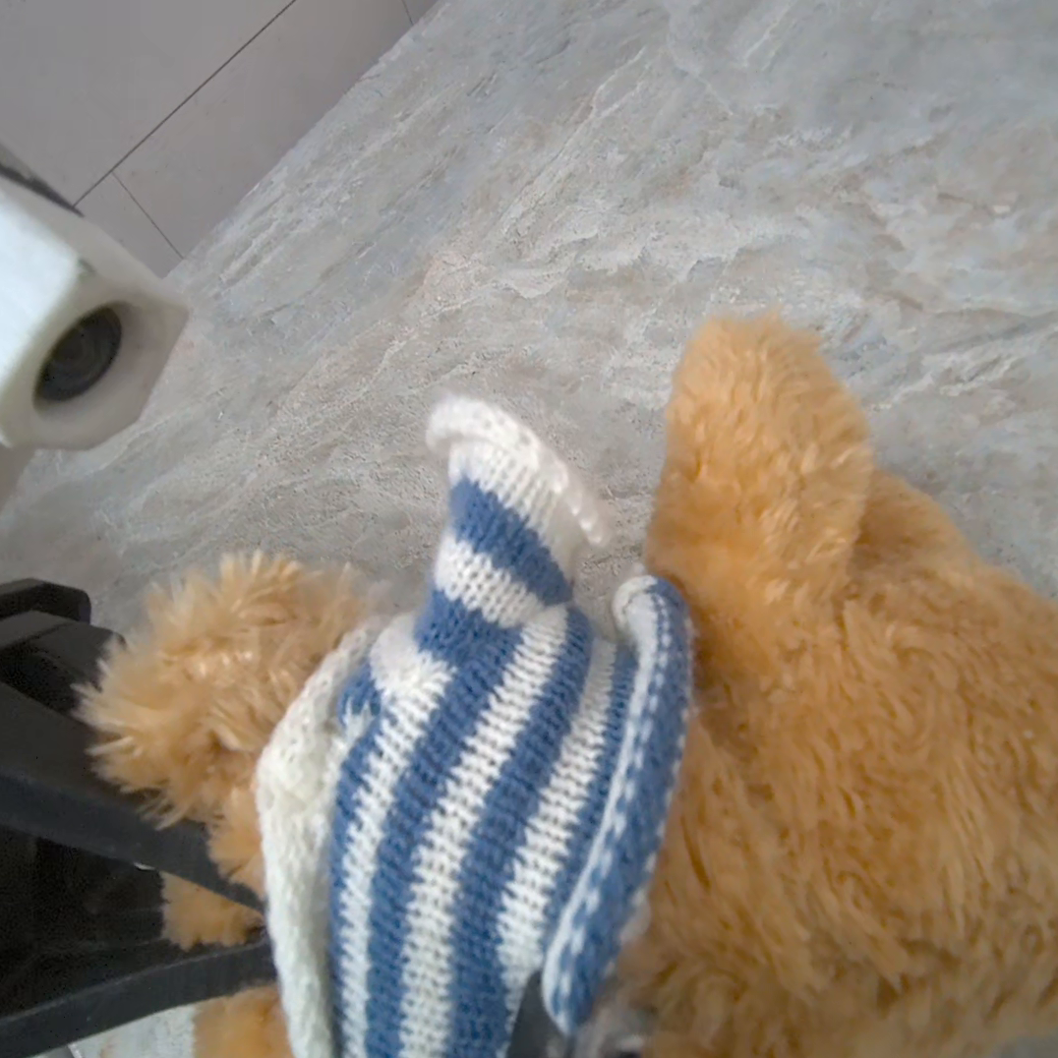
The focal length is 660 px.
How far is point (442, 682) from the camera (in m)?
0.097
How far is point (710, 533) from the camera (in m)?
0.121
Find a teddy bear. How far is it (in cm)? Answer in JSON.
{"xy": [942, 852], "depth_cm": 10.7}
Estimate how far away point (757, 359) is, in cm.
12.4
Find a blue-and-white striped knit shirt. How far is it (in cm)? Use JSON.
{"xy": [509, 721], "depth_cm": 9.4}
